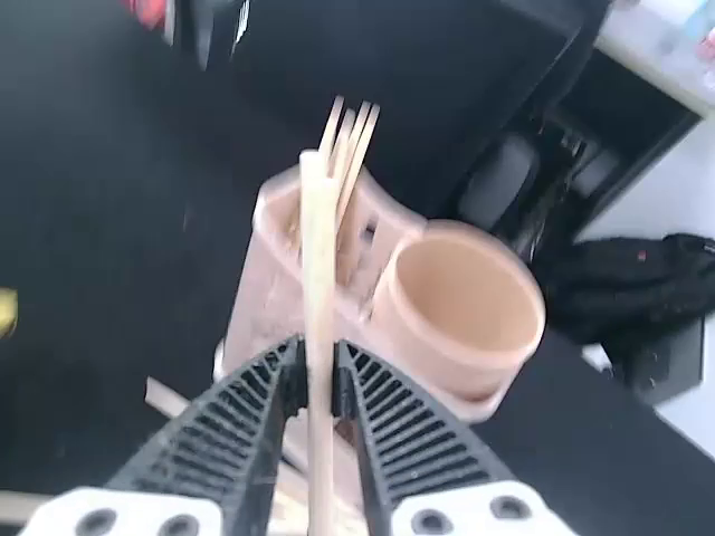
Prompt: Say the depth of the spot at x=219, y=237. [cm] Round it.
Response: I'd say 42 cm.

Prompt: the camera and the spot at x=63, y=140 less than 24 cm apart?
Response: no

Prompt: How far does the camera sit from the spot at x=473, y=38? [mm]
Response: 562 mm, roughly.

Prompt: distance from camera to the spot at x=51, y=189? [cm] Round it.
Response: The camera is 39 cm from the spot at x=51, y=189.

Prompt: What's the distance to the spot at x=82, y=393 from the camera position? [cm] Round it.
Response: 32 cm from the camera.

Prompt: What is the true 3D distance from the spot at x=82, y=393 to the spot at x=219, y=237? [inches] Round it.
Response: approx 6 in

